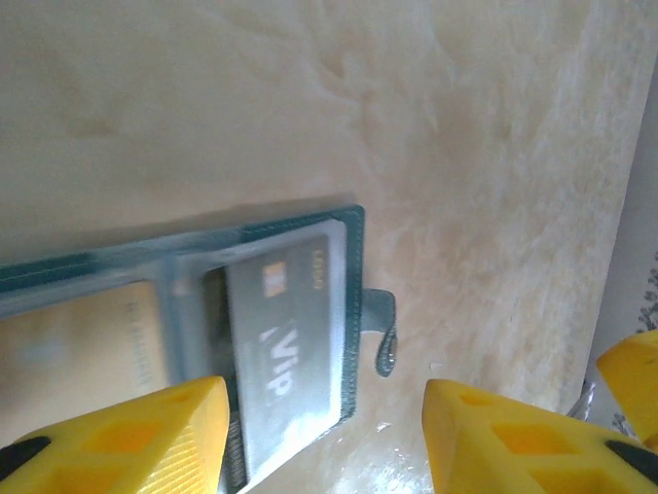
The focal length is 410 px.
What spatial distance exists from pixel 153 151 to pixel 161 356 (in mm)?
57

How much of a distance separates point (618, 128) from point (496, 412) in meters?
0.486

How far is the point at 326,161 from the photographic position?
0.155 m

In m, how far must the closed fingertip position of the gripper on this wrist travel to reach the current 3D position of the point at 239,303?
0.046

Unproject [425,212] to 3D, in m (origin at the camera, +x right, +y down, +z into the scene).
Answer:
(0.053, -0.019, 0.208)

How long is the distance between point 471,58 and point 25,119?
20.0 cm

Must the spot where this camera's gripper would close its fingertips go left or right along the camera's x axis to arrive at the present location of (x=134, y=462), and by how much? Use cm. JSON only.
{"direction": "left", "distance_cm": 2.8}

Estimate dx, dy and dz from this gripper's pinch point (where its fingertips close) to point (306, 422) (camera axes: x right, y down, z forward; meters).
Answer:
(-0.007, 0.035, 0.070)

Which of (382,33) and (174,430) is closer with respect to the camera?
(174,430)

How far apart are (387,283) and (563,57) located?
0.231 meters

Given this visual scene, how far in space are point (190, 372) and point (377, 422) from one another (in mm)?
134

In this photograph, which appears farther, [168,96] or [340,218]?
[340,218]

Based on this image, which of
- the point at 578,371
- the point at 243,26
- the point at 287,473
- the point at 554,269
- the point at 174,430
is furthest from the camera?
the point at 578,371

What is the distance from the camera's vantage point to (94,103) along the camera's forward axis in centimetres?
9.9

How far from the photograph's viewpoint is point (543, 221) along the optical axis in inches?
13.04

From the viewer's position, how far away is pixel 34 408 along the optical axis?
95 millimetres

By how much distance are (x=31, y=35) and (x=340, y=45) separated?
0.318ft

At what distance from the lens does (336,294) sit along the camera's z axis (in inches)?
6.23

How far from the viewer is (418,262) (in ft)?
0.703

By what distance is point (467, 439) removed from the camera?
6.8cm

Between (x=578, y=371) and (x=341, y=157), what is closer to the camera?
(x=341, y=157)

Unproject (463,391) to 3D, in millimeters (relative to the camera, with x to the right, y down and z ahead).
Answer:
(29, 29, 83)

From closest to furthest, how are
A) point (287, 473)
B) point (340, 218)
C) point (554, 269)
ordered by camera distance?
point (340, 218), point (287, 473), point (554, 269)

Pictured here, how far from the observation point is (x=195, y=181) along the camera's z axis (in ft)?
0.397

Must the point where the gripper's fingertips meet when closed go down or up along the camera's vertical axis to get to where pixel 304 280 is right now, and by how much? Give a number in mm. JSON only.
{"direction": "up", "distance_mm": 24}

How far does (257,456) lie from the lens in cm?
14.7

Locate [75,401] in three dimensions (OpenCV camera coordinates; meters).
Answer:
(-0.062, 0.038, 0.101)
